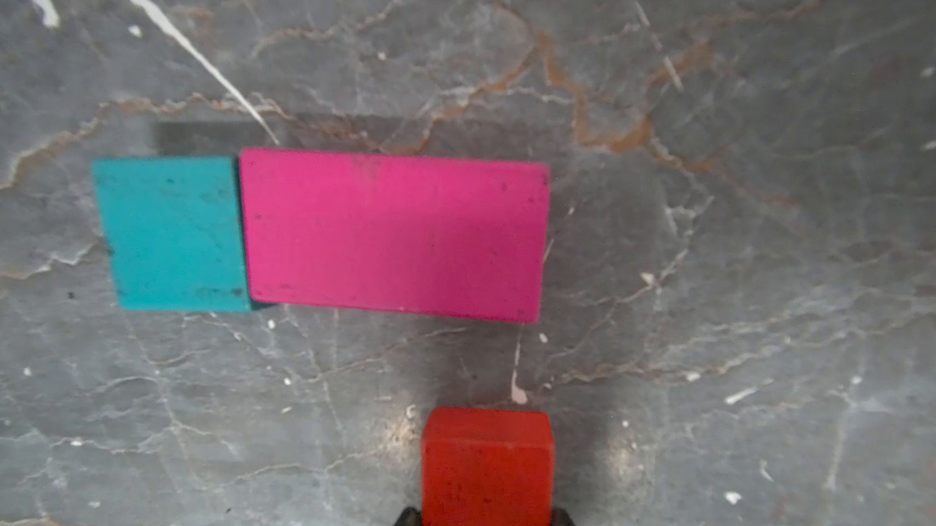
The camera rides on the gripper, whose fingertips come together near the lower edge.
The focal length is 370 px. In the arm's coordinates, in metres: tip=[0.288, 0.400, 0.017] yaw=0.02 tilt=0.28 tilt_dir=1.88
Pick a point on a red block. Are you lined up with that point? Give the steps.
Red block: pixel (487, 496)
Going straight down, the gripper lands at: (495, 524)
Gap right in the image ≈ -0.001 m
Gap up in the image ≈ 0.017 m
Image right, in the arm's axes = (cos(yaw), sin(yaw)) = (cos(0.02), sin(0.02)) = (1.000, 0.020)
Image up, in the arm's axes = (-sin(yaw), cos(yaw)) = (-0.020, 1.000)
Move = gap right × image right + gap up × image up = -0.001 × (1.000, 0.020) + 0.017 × (-0.020, 1.000) = (-0.001, 0.017) m
Target = tip + move = (0.288, 0.400) + (-0.001, 0.017) = (0.287, 0.417) m
Length of the move = √((-0.001)² + 0.017²) = 0.017 m
Lined up (within 0.02 m)? 0.017 < 0.02, so yes
